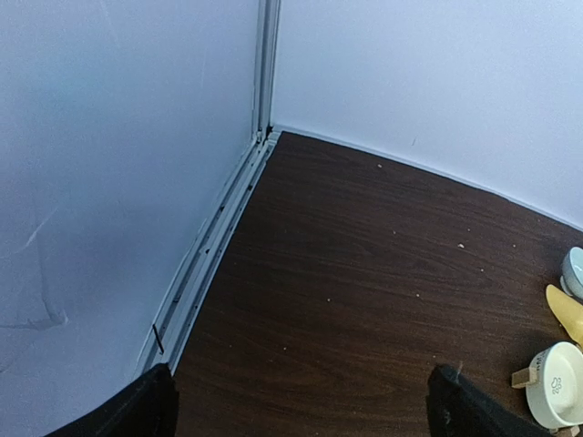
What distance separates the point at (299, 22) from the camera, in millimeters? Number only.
453
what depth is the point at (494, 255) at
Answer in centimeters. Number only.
46.8
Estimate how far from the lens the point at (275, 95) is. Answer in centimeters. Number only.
57.5
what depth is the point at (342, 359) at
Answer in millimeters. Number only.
340
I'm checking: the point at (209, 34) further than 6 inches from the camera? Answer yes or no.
yes
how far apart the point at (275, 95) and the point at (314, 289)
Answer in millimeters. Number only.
395
